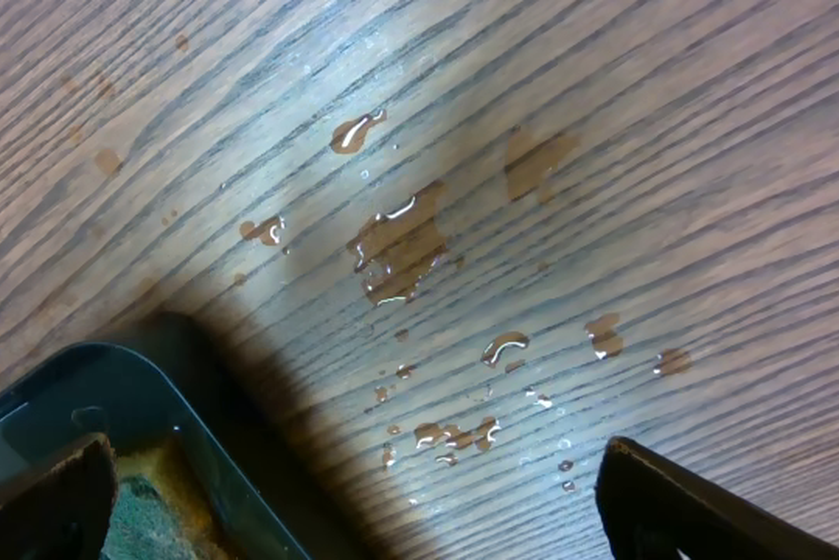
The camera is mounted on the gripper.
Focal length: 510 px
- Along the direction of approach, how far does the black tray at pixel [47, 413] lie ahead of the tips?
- ~9.7 cm.
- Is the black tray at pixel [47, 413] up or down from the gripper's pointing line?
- Down.
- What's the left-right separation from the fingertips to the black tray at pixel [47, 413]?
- Left 13.1 cm.
